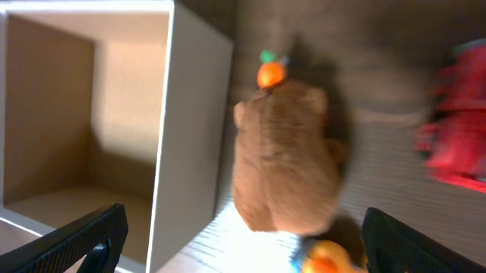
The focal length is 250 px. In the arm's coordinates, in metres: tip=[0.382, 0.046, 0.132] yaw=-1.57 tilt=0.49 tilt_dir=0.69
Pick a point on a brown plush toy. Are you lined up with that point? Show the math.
Brown plush toy: pixel (287, 159)
Going straight down, the gripper lands at: (272, 186)
Offset right in the picture ≈ 0.007 m
Offset up in the picture ≈ 0.016 m
Picture right, in the arm's axes = (cos(yaw), sin(yaw)) = (cos(-1.57), sin(-1.57)) = (0.001, -1.000)
Picture up, in the arm's axes = (-sin(yaw), cos(yaw)) = (1.000, 0.001)
Move = offset right × picture right + offset up × picture up = 0.007 × (0.001, -1.000) + 0.016 × (1.000, 0.001) = (0.016, -0.007) m
Target = tip + move = (0.382, 0.046) + (0.016, -0.007) = (0.398, 0.039) m
Distance to move = √(0.016² + (-0.007)²) = 0.017 m
Lined up (within 0.02 m)? 0.017 < 0.02, so yes
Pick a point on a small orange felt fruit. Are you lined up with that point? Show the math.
Small orange felt fruit: pixel (272, 73)
Going straight down, the gripper lands at: (272, 186)
Offset right in the picture ≈ -0.008 m
Offset up in the picture ≈ 0.075 m
Picture right, in the arm's axes = (cos(yaw), sin(yaw)) = (cos(-1.57), sin(-1.57)) = (0.001, -1.000)
Picture up, in the arm's axes = (-sin(yaw), cos(yaw)) = (1.000, 0.001)
Move = offset right × picture right + offset up × picture up = -0.008 × (0.001, -1.000) + 0.075 × (1.000, 0.001) = (0.075, 0.008) m
Target = tip + move = (0.382, 0.046) + (0.075, 0.008) = (0.457, 0.054) m
Distance to move = √(0.075² + 0.008²) = 0.075 m
Lined up (within 0.02 m)? 0.075 ≥ 0.02, so no
